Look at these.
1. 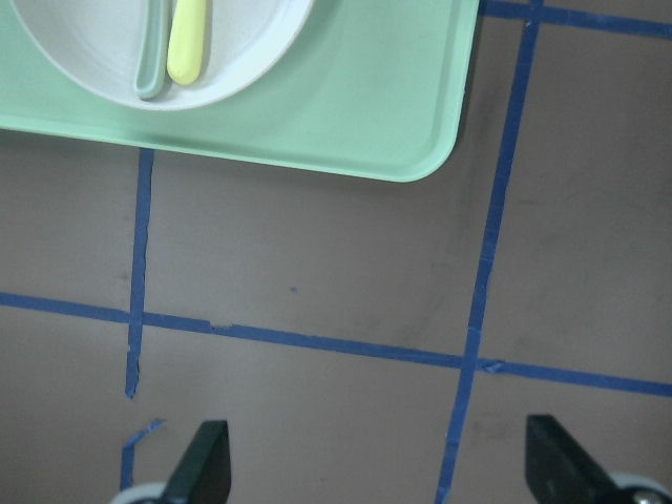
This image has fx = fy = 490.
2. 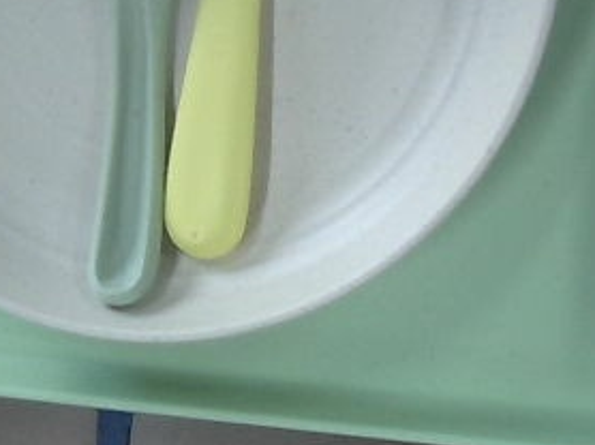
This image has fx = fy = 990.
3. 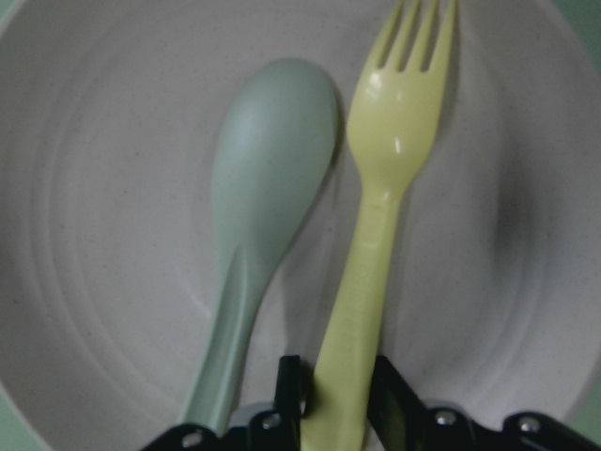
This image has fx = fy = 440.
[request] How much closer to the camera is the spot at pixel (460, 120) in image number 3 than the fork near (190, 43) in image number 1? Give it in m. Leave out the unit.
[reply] 0.160
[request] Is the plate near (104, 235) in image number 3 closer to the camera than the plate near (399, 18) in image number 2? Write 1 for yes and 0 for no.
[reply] 1
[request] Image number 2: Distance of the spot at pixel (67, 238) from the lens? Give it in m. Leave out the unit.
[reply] 0.256
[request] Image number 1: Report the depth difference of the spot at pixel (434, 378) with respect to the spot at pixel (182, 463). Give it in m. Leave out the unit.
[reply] 0.234
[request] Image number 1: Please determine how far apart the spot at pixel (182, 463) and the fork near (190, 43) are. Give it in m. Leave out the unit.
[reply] 0.264
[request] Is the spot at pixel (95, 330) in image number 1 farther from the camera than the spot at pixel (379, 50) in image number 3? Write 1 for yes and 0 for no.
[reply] 1
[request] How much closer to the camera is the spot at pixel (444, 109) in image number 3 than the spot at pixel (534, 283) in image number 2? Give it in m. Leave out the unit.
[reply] 0.099
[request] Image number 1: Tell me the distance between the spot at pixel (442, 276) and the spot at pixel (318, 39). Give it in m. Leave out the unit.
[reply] 0.179
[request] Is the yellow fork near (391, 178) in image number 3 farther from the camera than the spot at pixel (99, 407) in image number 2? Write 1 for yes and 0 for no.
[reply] 0
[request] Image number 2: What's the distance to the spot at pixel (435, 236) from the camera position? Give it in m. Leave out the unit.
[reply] 0.246
